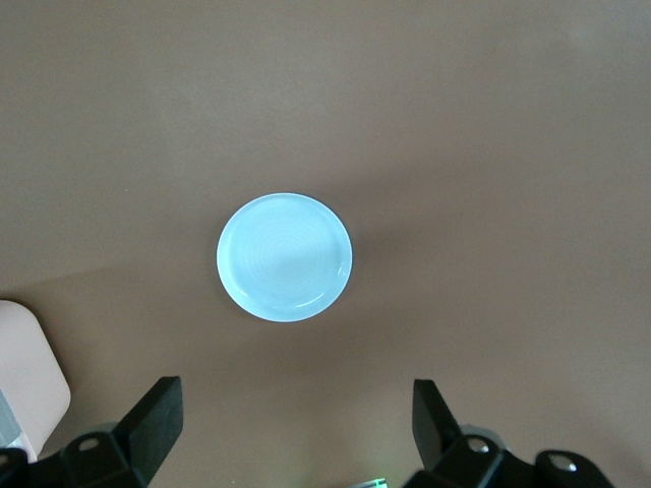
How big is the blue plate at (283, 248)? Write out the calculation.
True span ≈ 18.4 cm
Opposite edges: (217, 257), (351, 257)
Span in the image = 351 - 217 = 134 px
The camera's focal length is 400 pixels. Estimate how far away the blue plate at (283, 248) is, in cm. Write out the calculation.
Distance = focal length * true span / span in the image = 400 * 18.4 / 134 = 54.9 cm
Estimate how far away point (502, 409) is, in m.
0.67
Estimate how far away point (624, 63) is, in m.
0.54
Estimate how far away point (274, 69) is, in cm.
49.9
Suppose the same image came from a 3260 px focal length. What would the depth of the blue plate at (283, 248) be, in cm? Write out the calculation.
Distance = focal length * true span / span in the image = 3260 * 18.4 / 134 = 447.6 cm
